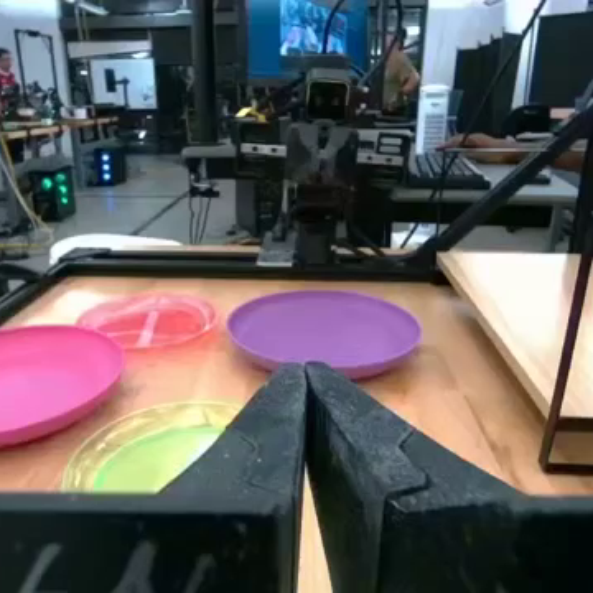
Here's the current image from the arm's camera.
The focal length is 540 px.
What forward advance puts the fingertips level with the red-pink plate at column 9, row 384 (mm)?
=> 325 millimetres
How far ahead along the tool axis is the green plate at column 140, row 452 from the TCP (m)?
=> 0.231 metres
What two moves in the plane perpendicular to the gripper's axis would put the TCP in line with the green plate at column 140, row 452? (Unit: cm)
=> 9.5 centimetres to the left, 18.1 centimetres down
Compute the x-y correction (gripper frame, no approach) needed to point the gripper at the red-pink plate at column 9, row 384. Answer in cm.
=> 23.3 centimetres to the left, 17.7 centimetres down
